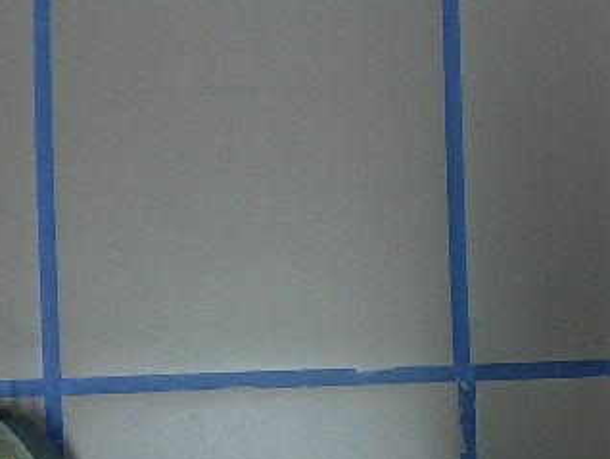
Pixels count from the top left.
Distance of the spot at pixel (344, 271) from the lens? roughly 52.1 centimetres
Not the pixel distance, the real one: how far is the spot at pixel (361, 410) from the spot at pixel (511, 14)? roughly 24.9 centimetres
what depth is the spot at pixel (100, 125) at roughly 54.5 centimetres
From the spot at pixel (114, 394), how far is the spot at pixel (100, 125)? roughly 15.7 centimetres
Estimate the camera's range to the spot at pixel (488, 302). roughly 51.0 centimetres
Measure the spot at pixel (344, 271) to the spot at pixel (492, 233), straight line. roughly 8.9 centimetres
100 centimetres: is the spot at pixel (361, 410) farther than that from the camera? no
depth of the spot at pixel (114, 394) roughly 53.0 centimetres
